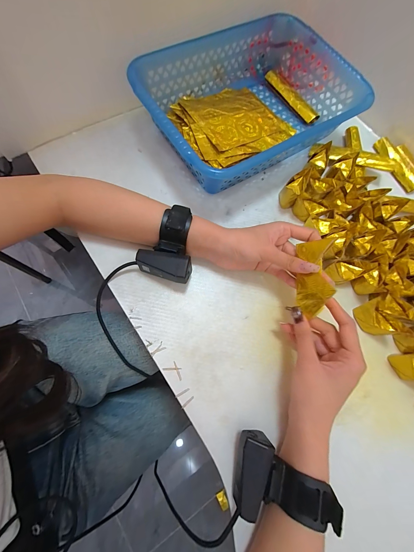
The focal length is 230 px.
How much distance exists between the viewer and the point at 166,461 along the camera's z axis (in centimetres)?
88.7

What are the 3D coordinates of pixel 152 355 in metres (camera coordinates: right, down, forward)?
(-0.068, 0.100, 0.292)

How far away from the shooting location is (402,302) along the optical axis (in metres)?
0.327

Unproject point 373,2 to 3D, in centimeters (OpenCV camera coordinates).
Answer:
(34.1, -55.9, 46.6)

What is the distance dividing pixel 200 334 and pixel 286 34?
0.536 m

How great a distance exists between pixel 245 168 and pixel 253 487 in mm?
353

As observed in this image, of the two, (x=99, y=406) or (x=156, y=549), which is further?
(x=156, y=549)

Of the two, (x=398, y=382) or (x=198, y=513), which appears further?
(x=198, y=513)

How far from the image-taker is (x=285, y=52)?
418mm

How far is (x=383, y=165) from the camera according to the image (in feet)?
1.260

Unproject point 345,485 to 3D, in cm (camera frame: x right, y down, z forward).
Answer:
(15.9, 24.0, 27.4)

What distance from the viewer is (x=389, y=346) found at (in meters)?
0.325

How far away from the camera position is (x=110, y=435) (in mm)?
432

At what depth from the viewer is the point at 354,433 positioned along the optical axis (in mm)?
290

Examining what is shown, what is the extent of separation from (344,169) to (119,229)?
0.379 m

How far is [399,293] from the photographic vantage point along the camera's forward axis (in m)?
0.327

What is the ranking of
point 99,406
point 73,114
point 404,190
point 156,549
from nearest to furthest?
1. point 73,114
2. point 404,190
3. point 99,406
4. point 156,549

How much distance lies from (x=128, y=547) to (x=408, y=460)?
1010 millimetres

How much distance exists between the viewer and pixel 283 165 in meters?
0.402

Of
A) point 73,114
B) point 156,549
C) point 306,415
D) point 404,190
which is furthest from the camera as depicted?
point 156,549

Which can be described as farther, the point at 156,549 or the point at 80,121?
the point at 156,549

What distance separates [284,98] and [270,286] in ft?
1.202
